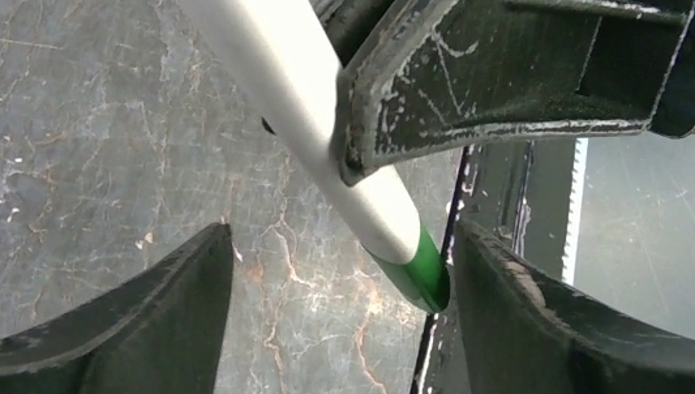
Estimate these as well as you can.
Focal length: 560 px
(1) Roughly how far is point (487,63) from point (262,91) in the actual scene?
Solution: About 4.1 centimetres.
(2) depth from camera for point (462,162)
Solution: About 48.7 centimetres.
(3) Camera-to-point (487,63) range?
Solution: About 9.2 centimetres.
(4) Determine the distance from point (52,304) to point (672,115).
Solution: About 33.4 centimetres.
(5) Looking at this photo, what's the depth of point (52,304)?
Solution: About 33.3 centimetres.
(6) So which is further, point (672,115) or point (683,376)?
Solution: Point (672,115).
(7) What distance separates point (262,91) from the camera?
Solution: About 7.2 centimetres.
